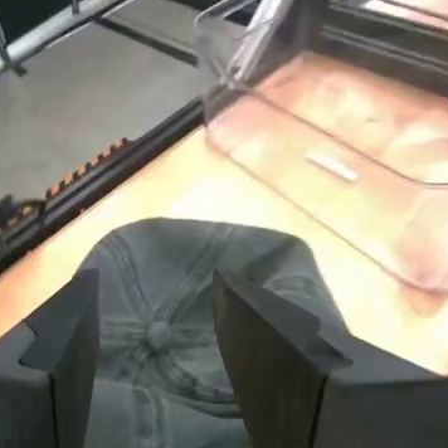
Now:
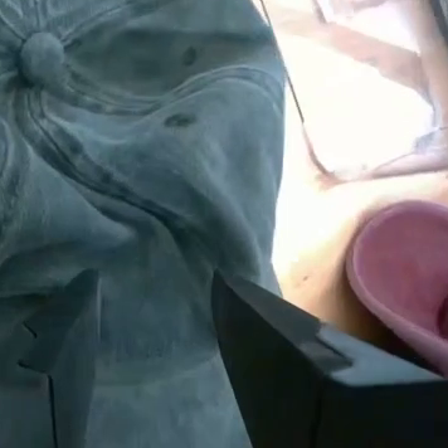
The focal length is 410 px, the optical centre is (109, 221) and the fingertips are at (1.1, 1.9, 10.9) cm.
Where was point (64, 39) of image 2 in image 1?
[166, 318]
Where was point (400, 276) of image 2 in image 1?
out of view
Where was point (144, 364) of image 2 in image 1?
out of view
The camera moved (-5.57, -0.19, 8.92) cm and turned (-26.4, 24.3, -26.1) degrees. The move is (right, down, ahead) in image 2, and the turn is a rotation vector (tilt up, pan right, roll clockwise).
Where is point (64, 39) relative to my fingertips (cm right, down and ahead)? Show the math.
Match in image 1: (166, 318)
Lens distortion: small
Without the rotation = (166, 318) rotated by (26.4, -24.3, 26.1) degrees = (-15, 104)
Shift in x = -15 - 64 = -79 px
Pixels from centre = -15 - 109 = -124 px
Depth = (focal length · move right - pixels from centre · move ahead) / shift = (410 · (-5.57) - (-124) · 8.92) / (-79) = (-2283.7 - (-1106.08)) / (-79) = -1177.62 / (-79) = 14.9 cm
Right of the camera = (x - centre x) · depth / focal length = (64 - 109) · 14.9 / 410 = -1.6 cm
Down from the camera = (y - centre y) · depth / focal length = (39 - 221) · 14.9 / 410 = -6.6 cm
From the fingertips = (right, down, depth) - fingertips = (-1.6, -6.6, 14.9) - (1.1, 1.9, 10.9) = (-2.7, -8.5, 4.0) cm
Between the fingers? no
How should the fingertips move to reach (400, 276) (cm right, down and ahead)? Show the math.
Match in image 1: out of view, so can't triangulate
Depth by eye ≈ 25.2 cm
Right of the camera ≈ 18.2 cm
Down from the camera ≈ 3.4 cm
From the fingertips = (right, down, depth) - fingertips = (18.2, 3.4, 25.2) - (1.1, 1.9, 10.9) = (17.1, 1.5, 14.3) cm
Between the fingers? no
